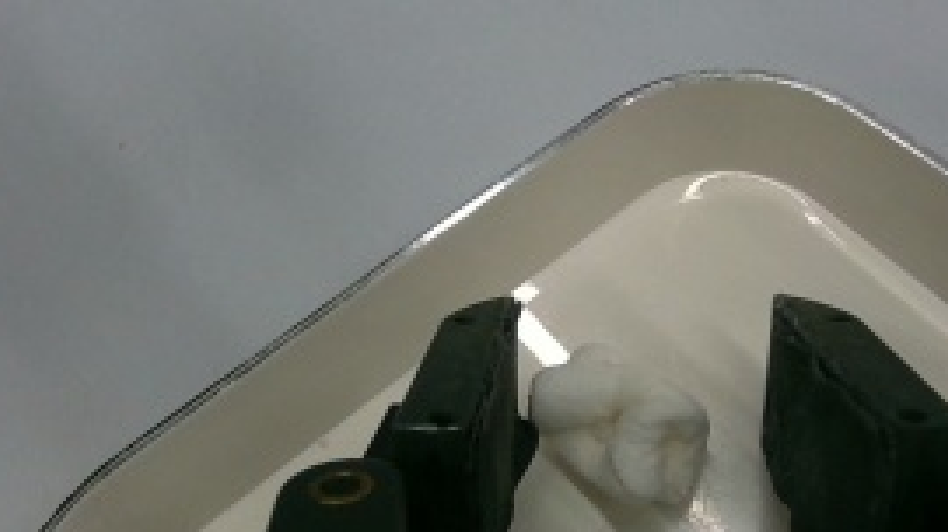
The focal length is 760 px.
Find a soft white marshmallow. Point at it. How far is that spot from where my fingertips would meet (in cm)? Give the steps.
Where the fingertips would meet: at (639, 351), depth ≈ 11.2 cm
Soft white marshmallow: at (624, 428), depth ≈ 10.0 cm
Forward = object depth − fingertip depth = 10.0 − 11.2 = -1.2 cm
Right of the fingertips ≈ -0.3 cm
Down from the fingertips ≈ 0.9 cm
Straight-line distance = √(forward² + right² + down²) = √((-1.2)² + (-0.3)² + 0.9²) = 1.5 cm
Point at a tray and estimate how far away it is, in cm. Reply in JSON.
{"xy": [725, 194], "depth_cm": 13.6}
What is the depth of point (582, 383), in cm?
10.4
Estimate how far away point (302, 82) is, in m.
0.168
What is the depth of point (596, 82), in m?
0.157
